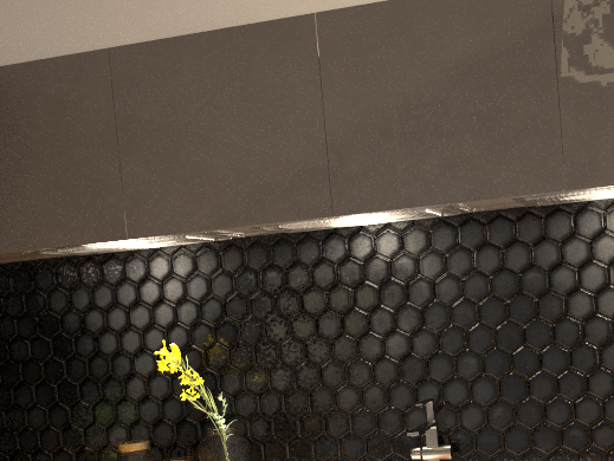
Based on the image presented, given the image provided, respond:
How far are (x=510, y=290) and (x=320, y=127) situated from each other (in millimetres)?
708

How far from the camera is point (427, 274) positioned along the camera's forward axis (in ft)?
9.92

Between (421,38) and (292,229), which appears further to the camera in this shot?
(292,229)

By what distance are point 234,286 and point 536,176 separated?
1.05m

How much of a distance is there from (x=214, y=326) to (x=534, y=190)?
3.73 feet

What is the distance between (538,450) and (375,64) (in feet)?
3.79

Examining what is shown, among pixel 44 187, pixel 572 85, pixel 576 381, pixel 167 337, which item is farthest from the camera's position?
pixel 167 337

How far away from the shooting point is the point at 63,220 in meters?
3.03

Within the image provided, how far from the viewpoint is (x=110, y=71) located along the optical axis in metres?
3.00

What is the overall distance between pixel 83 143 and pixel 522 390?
1.41 meters

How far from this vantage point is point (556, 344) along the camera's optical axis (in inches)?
114

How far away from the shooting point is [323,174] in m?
2.78

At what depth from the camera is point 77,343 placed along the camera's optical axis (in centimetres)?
340

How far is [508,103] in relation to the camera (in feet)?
8.61

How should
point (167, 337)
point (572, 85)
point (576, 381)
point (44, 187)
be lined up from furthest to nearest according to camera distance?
point (167, 337), point (44, 187), point (576, 381), point (572, 85)

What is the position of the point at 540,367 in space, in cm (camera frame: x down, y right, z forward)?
(38, 66, 290)

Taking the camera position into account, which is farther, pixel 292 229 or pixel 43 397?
pixel 43 397

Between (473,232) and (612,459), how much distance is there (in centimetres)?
75

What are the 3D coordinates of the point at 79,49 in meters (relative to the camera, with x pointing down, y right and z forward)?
(-0.56, -0.71, 3.45)

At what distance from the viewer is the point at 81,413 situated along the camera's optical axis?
3.39 metres

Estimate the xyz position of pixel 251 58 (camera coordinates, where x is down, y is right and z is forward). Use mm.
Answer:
(-447, -143, 2860)

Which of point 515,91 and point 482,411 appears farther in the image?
point 482,411

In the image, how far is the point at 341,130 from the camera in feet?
9.08
